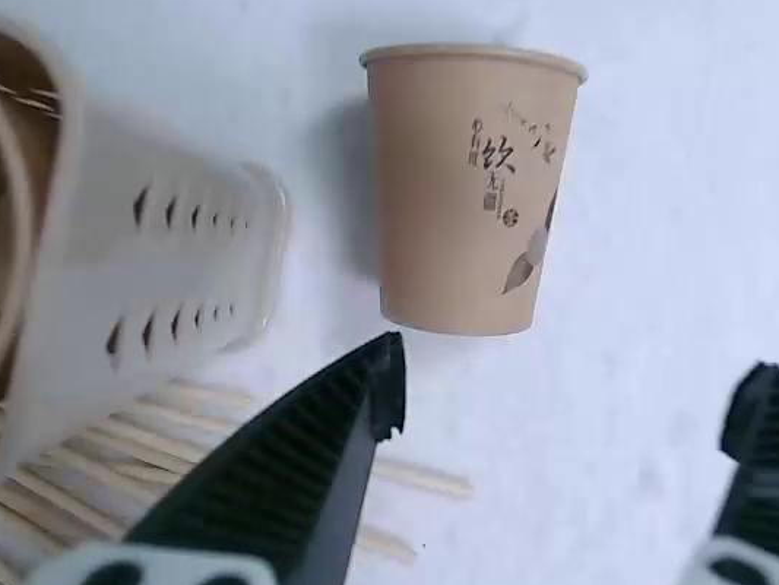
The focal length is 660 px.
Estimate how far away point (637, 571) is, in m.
0.258
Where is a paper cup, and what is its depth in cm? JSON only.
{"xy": [474, 186], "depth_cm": 19.5}
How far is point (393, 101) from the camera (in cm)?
19.7
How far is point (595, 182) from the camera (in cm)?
25.4
